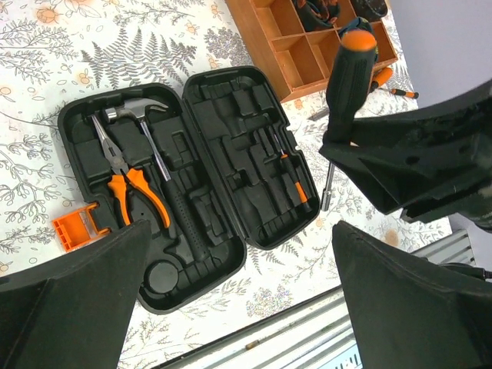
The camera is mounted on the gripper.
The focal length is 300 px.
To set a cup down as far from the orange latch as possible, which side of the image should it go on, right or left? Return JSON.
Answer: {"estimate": "right"}
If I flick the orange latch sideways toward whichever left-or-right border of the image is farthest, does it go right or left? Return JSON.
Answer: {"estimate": "right"}
